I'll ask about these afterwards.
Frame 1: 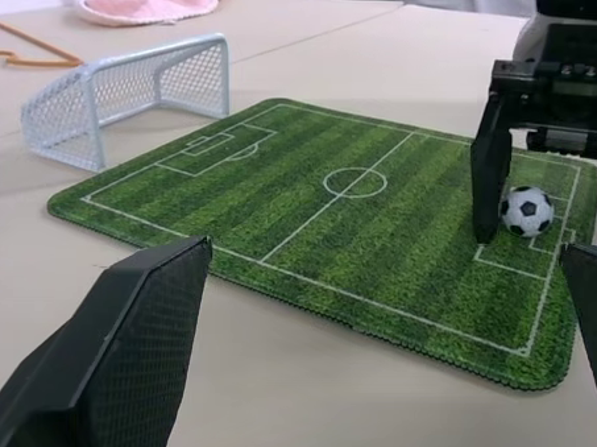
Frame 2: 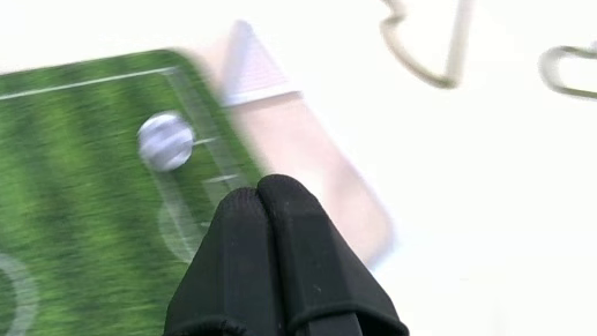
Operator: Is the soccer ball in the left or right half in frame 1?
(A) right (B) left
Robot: A
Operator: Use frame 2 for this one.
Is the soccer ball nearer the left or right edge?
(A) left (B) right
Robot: A
